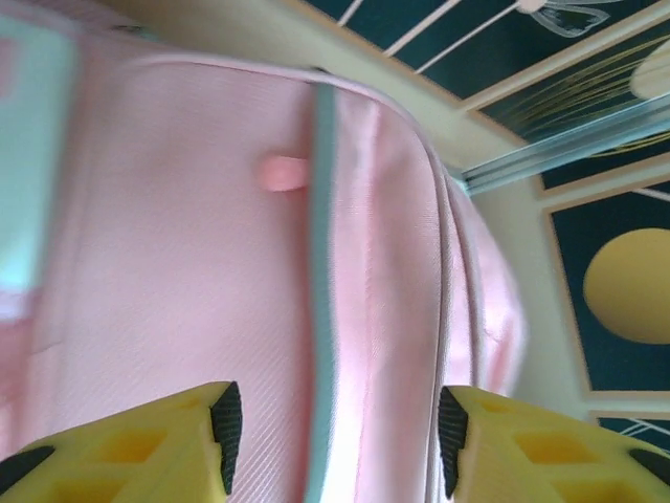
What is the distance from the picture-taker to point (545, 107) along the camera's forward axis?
0.596 m

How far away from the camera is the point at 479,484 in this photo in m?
0.071

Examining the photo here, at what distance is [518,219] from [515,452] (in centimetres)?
78.4

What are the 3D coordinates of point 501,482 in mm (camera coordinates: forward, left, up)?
(62, -26, -35)

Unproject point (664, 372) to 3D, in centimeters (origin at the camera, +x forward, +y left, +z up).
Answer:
(62.0, -50.0, -17.9)

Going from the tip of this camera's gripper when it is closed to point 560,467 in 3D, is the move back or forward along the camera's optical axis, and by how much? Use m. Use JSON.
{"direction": "back", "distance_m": 0.034}

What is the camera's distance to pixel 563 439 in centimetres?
7.0

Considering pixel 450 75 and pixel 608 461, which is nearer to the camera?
pixel 608 461

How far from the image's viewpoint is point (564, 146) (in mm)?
703

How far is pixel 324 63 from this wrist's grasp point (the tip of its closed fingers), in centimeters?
39.8

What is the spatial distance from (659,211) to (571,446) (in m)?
0.736

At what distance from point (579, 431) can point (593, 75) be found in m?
0.604

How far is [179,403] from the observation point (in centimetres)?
7.9

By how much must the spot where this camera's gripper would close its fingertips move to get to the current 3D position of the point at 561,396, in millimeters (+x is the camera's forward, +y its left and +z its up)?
(612, -391, -211)

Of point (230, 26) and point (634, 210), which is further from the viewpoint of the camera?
point (634, 210)

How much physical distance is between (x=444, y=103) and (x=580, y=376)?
20.02 inches

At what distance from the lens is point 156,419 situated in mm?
73

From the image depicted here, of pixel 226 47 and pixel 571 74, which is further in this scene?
pixel 571 74

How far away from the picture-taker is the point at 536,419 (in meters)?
0.073

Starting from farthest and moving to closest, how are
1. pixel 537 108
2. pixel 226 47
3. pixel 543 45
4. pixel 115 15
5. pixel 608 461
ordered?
pixel 537 108
pixel 543 45
pixel 226 47
pixel 115 15
pixel 608 461

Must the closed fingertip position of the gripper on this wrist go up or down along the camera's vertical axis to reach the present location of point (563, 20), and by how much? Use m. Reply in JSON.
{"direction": "up", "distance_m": 0.269}

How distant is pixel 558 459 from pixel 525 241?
76.3 cm

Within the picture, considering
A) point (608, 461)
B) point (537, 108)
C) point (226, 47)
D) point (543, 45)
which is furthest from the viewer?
point (537, 108)

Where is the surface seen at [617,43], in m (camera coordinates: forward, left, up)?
(0.466, -0.323, 0.239)

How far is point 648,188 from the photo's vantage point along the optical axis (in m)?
0.642

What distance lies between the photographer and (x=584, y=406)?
683 millimetres

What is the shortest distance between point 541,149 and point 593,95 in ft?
0.485
